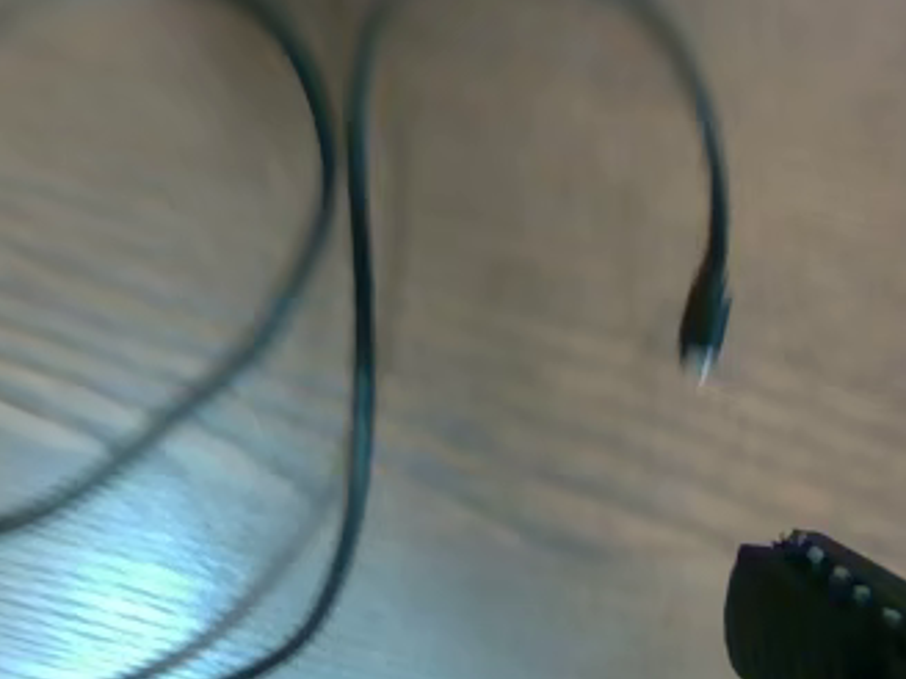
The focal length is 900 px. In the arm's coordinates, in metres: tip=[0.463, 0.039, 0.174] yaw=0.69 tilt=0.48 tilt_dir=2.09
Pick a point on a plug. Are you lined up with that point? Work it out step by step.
Plug: pixel (708, 302)
Spot straight below the gripper: (293, 386)
Error right in the picture ≈ 0.128 m
Error up in the picture ≈ 0.026 m
Picture right, in the arm's axes = (cos(yaw), sin(yaw)) = (cos(0.69), sin(0.69)) = (0.771, 0.637)
Picture up, in the arm's axes = (-sin(yaw), cos(yaw)) = (-0.637, 0.771)
Move = error right × picture right + error up × picture up = 0.128 × (0.771, 0.637) + 0.026 × (-0.637, 0.771) = (0.082, 0.102) m
Goal = tip + move = (0.463, 0.039) + (0.082, 0.102) = (0.545, 0.141) m
Distance to move = √(0.082² + 0.102²) = 0.131 m
Lined up (within 0.02 m)? 0.131 ≥ 0.02, so no
